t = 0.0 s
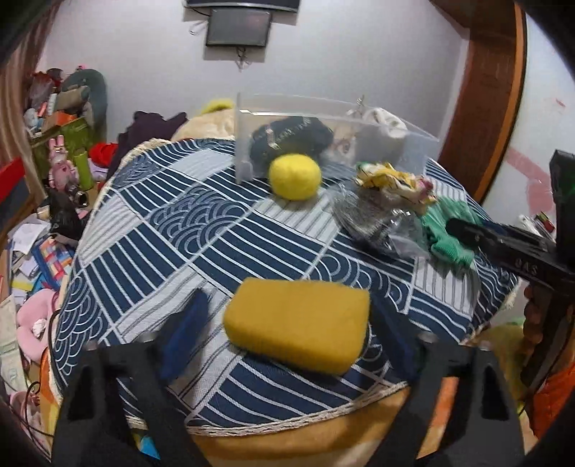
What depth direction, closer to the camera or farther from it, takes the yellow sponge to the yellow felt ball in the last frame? farther
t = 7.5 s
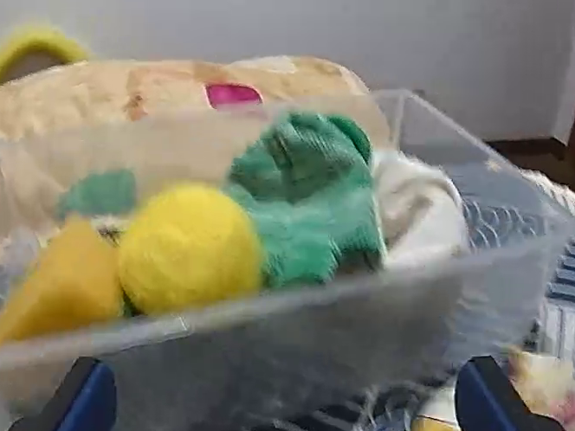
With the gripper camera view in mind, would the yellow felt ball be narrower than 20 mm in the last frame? no
